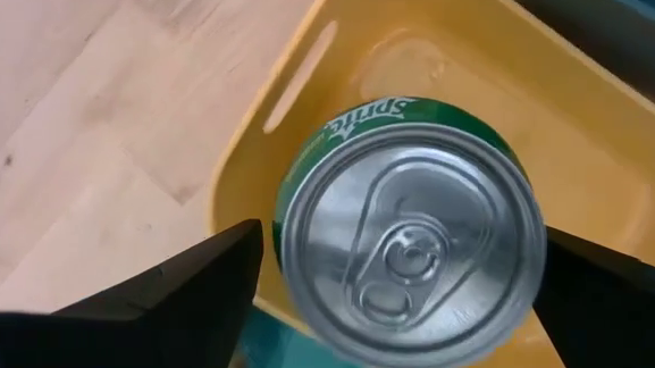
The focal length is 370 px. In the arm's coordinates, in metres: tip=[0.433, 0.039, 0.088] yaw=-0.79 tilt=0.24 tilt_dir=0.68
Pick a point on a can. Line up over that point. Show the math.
Can: at (410, 227)
Where the gripper would land: (387, 237)
Offset right in the picture ≈ 0.002 m
Offset up in the picture ≈ 0.011 m
Picture right, in the arm's axes = (cos(yaw), sin(yaw)) = (cos(-0.79), sin(-0.79)) = (0.704, -0.710)
Picture up, in the arm's axes = (-sin(yaw), cos(yaw)) = (0.710, 0.704)
Move = offset right × picture right + offset up × picture up = 0.002 × (0.704, -0.710) + 0.011 × (0.710, 0.704) = (0.009, 0.006) m
Target = tip + move = (0.433, 0.039) + (0.009, 0.006) = (0.442, 0.045) m
Length of the move = √(0.009² + 0.006²) = 0.011 m
Already lined up (within 0.02 m)? 0.011 < 0.02, so yes
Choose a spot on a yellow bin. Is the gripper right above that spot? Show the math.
Yellow bin: at (412, 30)
Where the gripper would land: (387, 237)
Offset right in the picture ≈ 0.022 m
Offset up in the picture ≈ 0.084 m
Picture right, in the arm's axes = (cos(yaw), sin(yaw)) = (cos(-0.79), sin(-0.79)) = (0.704, -0.710)
Picture up, in the arm's axes = (-sin(yaw), cos(yaw)) = (0.710, 0.704)
Move = offset right × picture right + offset up × picture up = 0.022 × (0.704, -0.710) + 0.084 × (0.710, 0.704) = (0.075, 0.044) m
Target = tip + move = (0.433, 0.039) + (0.075, 0.044) = (0.508, 0.083) m
Length of the move = √(0.075² + 0.044²) = 0.087 m
Lined up (within 0.02 m)? 0.087 ≥ 0.02, so no
